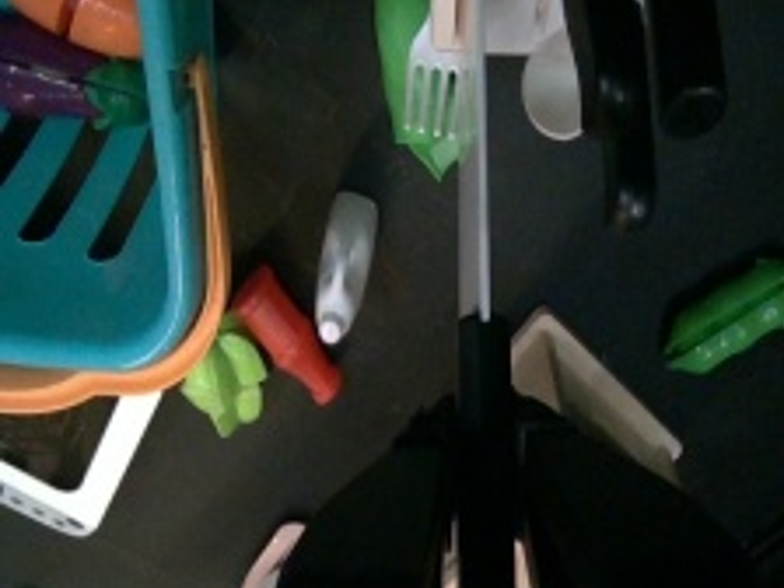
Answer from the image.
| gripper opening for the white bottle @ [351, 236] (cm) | 2.3 |
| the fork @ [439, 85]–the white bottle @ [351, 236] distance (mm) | 74 |
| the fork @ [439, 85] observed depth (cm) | 27.4 |
